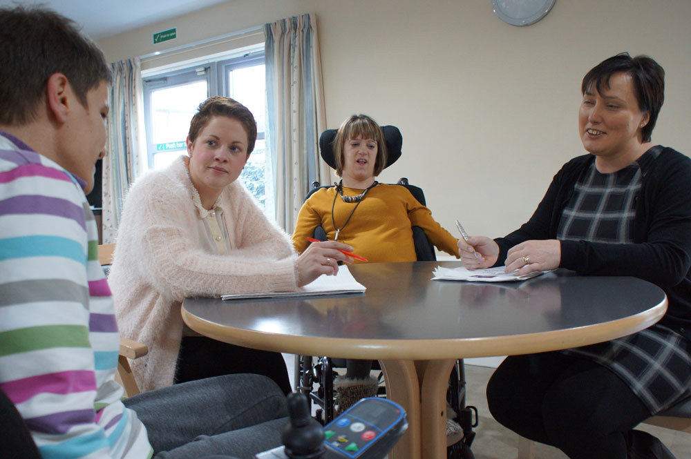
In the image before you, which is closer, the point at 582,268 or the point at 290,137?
the point at 582,268

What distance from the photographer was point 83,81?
0.59 metres

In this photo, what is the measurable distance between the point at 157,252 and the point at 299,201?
9.23 ft

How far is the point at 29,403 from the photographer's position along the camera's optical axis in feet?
1.34

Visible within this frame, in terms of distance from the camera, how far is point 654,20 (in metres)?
2.65

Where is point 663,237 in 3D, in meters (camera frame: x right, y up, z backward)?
(0.78, -0.02, -1.15)

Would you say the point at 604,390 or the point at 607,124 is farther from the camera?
the point at 607,124

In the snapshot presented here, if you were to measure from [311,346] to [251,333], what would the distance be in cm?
11

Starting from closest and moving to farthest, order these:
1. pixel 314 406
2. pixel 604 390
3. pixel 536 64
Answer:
pixel 604 390 → pixel 314 406 → pixel 536 64

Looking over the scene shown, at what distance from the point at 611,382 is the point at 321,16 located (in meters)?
3.52

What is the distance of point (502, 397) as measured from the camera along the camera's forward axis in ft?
4.04

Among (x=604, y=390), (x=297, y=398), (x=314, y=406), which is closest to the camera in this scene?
(x=297, y=398)

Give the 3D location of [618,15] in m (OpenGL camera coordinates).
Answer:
(1.58, 1.24, -2.74)

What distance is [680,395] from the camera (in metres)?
1.03

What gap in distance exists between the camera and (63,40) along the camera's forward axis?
580mm

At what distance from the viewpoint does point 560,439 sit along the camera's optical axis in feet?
3.41

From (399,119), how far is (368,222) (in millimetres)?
1470

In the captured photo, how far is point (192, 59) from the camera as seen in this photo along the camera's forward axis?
4.48 metres

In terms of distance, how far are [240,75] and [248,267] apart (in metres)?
3.89

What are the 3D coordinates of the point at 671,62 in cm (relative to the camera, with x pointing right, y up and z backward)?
(181, 93, -263)

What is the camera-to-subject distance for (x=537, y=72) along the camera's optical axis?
9.75 feet

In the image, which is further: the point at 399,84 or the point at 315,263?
the point at 399,84

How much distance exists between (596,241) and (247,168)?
3717 mm
